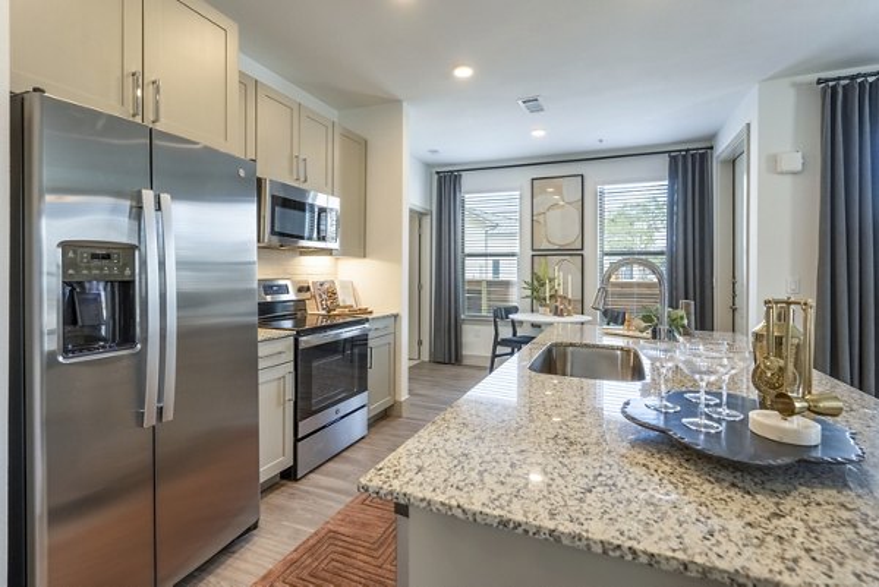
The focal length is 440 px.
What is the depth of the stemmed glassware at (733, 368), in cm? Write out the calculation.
Endpoints: (744, 349), (722, 420)
Real size ≈ 17.0 cm
Size in the image = √((744 − 722)² + (420 − 349)²) = 74 px
Depth = focal length × real size ÷ size in the image = 440 × 17.0 ÷ 74 = 101.1 cm
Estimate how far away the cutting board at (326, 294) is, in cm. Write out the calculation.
Endpoints: (325, 279), (325, 312)
Real size ≈ 27.6 cm
Size in the image = 312 − 279 = 33 px
Depth = focal length × real size ÷ size in the image = 440 × 27.6 ÷ 33 = 368.0 cm
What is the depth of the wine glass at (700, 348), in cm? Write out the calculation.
Endpoints: (705, 339), (705, 405)
Real size ≈ 16.7 cm
Size in the image = 405 − 339 = 66 px
Depth = focal length × real size ÷ size in the image = 440 × 16.7 ÷ 66 = 111.3 cm
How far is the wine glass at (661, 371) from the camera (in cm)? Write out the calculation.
Endpoints: (658, 340), (661, 412)
Real size ≈ 19.4 cm
Size in the image = √((661 − 658)² + (412 − 340)²) = 72 px
Depth = focal length × real size ÷ size in the image = 440 × 19.4 ÷ 72 = 118.6 cm
